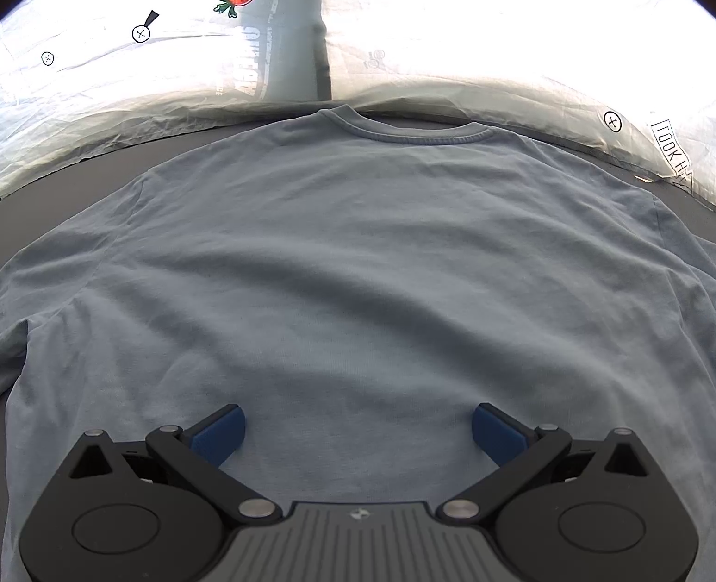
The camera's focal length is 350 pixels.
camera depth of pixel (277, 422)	13.9 cm
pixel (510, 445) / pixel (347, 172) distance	22.2 cm
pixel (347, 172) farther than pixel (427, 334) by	9.2 cm
